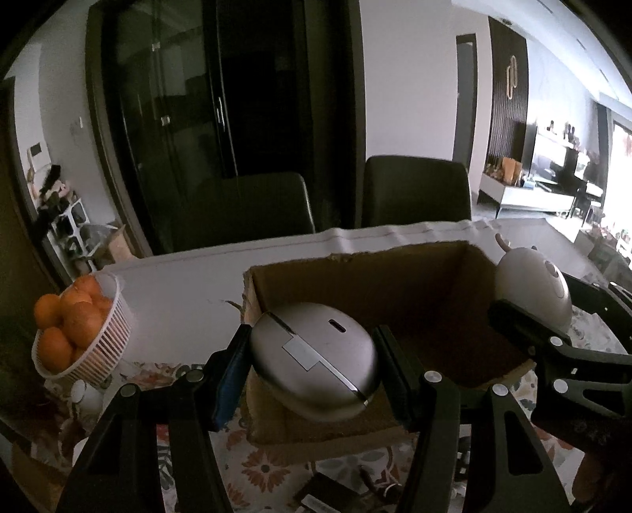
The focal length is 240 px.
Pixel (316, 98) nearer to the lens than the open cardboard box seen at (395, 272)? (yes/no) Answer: no
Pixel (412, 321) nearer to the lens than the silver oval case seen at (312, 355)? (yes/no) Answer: no
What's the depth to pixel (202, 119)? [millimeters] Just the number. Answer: 1057
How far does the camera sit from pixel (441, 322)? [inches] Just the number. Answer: 11
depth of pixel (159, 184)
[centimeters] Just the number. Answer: 125
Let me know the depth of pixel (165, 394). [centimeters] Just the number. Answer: 6
